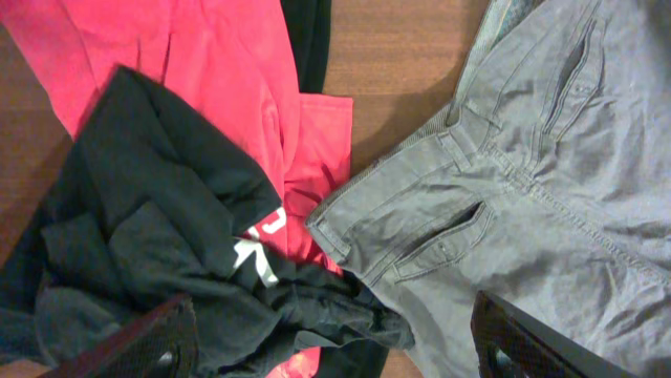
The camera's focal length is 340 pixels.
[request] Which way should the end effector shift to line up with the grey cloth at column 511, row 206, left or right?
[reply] Right.
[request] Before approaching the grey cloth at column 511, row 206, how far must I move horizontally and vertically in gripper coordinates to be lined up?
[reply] 0.19m right, 0.10m down.
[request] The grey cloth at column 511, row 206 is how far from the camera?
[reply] 0.36m.
